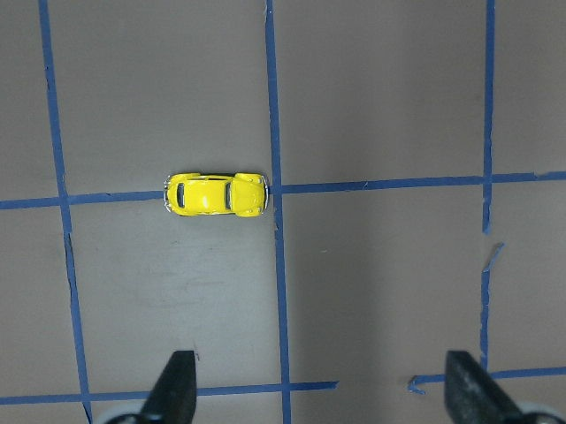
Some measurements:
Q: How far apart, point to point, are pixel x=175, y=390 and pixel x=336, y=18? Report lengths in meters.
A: approximately 0.424m
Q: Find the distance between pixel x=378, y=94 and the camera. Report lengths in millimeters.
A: approximately 454mm
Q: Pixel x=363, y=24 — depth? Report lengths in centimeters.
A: approximately 44.4cm
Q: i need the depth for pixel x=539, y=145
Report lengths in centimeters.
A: approximately 46.5cm
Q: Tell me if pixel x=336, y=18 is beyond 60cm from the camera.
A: no
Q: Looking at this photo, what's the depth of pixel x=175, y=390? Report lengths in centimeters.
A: approximately 12.1cm
